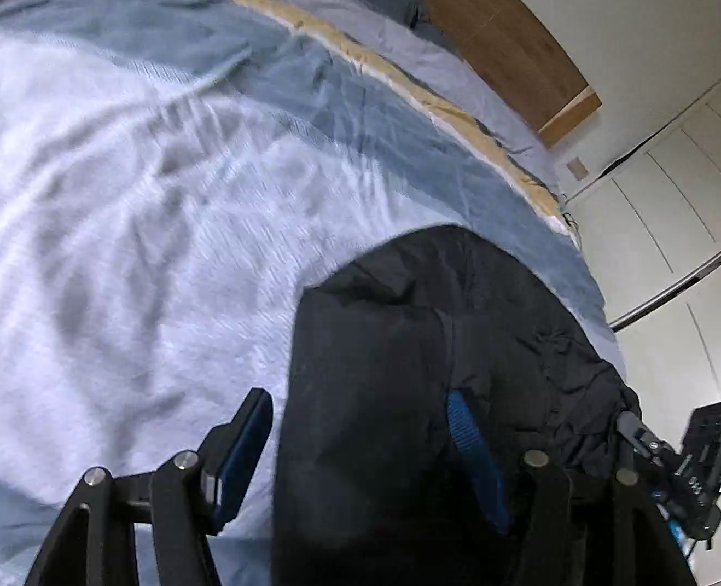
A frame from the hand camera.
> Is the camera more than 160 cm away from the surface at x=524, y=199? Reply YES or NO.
NO
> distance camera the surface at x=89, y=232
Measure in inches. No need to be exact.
5 in
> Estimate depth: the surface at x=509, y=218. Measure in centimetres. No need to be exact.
55 cm
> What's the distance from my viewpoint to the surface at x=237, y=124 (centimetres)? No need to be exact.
23 cm
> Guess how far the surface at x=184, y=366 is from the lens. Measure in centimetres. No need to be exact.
13 cm
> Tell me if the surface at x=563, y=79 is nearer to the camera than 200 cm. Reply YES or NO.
YES
